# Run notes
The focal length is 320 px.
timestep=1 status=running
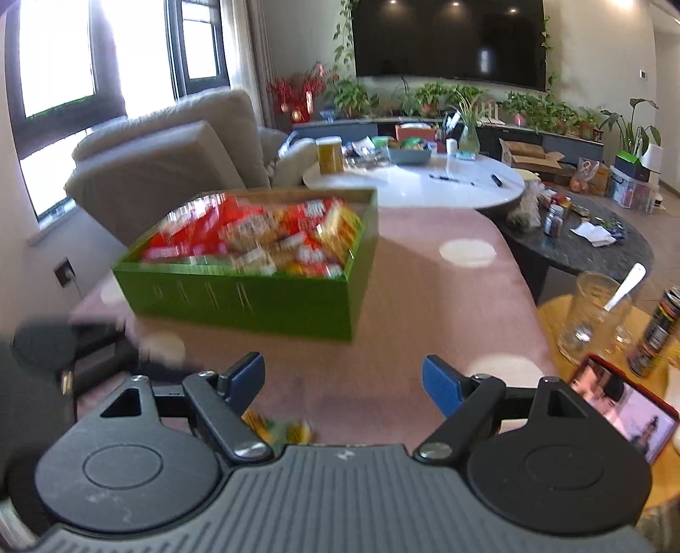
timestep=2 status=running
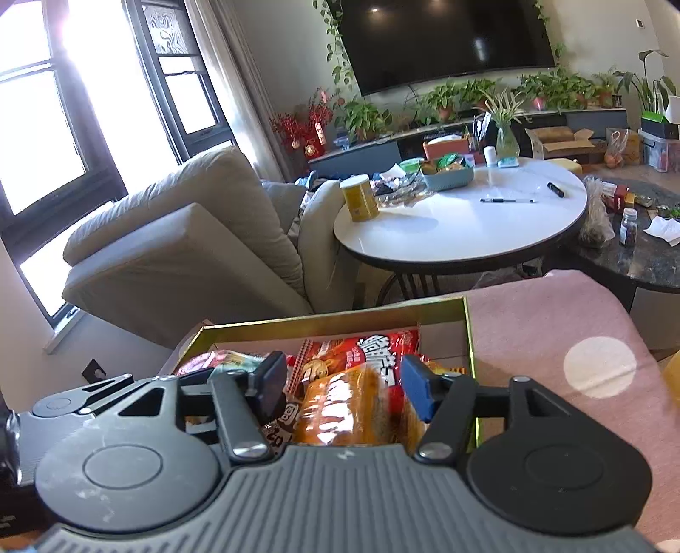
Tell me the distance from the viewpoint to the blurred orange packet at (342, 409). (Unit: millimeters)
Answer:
156
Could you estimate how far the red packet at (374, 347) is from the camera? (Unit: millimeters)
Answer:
233
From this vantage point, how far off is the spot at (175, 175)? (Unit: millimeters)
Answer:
498
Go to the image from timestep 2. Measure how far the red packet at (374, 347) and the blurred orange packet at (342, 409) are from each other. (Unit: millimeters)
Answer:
83
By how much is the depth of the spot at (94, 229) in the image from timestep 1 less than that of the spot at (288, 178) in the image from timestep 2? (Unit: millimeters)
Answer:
1279
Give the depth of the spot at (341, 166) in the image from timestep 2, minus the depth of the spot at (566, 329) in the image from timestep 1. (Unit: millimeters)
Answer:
1846
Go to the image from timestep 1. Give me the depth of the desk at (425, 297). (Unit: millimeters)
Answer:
305
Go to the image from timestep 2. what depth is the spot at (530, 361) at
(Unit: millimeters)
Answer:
228
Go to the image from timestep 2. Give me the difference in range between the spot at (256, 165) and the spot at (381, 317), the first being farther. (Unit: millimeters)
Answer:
1828
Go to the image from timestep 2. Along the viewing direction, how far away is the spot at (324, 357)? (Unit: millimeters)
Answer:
243
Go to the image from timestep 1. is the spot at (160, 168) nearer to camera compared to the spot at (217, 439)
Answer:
No.
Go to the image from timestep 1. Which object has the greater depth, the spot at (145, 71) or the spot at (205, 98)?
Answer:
spot at (145, 71)
